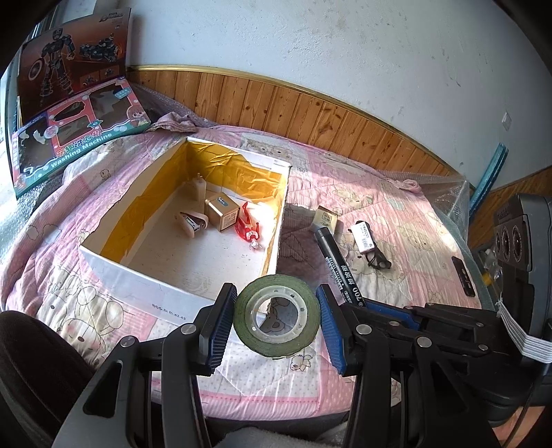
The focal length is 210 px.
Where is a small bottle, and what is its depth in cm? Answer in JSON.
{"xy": [199, 186], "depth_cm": 40.8}
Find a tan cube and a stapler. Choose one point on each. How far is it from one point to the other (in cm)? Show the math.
Tan cube: at (223, 215), depth ≈ 36.5 cm
Stapler: at (193, 222), depth ≈ 36.4 cm
Offset in the image plane ≈ 5.7 cm
Depth offset = 36.5 - 36.4 = 0.1 cm
Straight-line distance = sqrt(offset in the image plane^2 + depth offset^2) = sqrt(5.7^2 + 0.1^2) = 5.7 cm
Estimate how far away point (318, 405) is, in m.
0.23
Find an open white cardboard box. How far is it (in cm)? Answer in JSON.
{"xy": [138, 276], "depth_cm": 16.8}
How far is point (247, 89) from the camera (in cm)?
62.0
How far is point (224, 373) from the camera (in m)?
0.23
